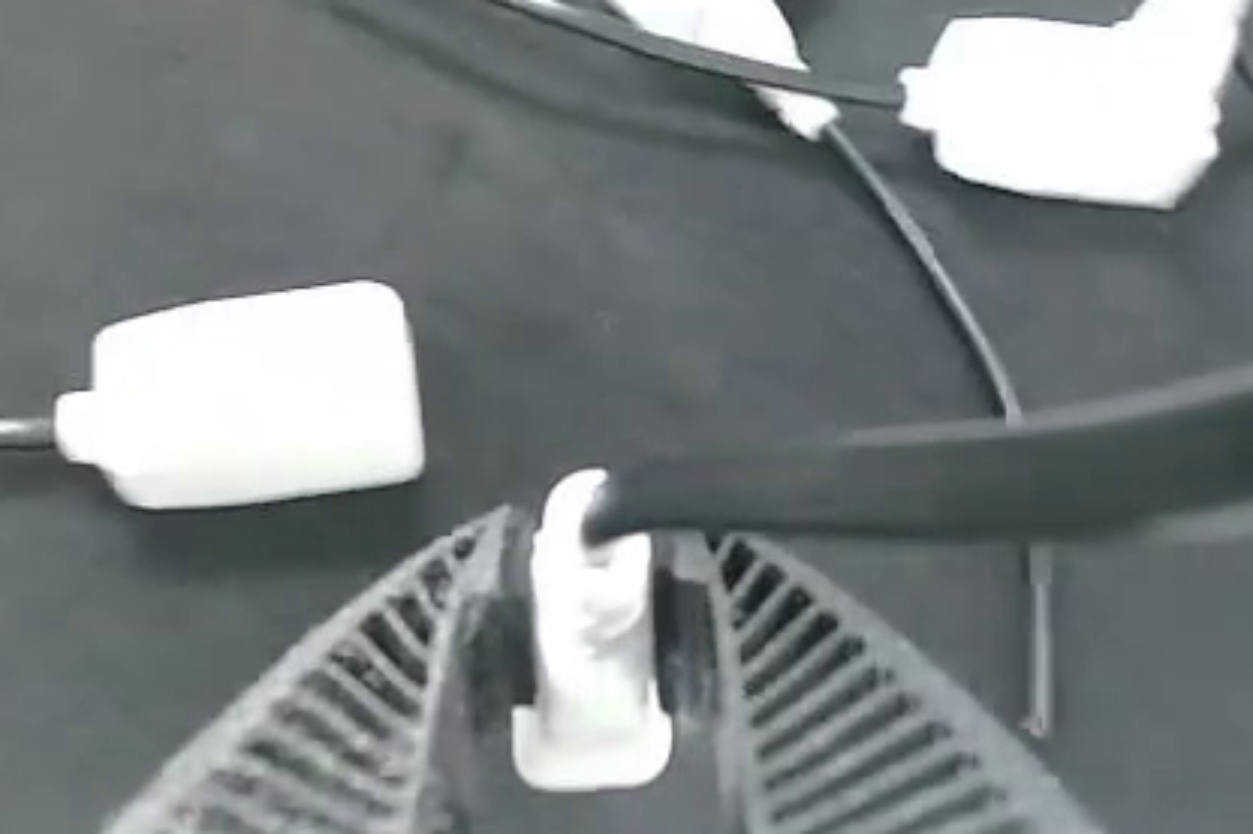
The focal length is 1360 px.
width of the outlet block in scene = 1.3 inches
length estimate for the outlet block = 2.2 inches
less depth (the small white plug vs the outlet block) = The small white plug
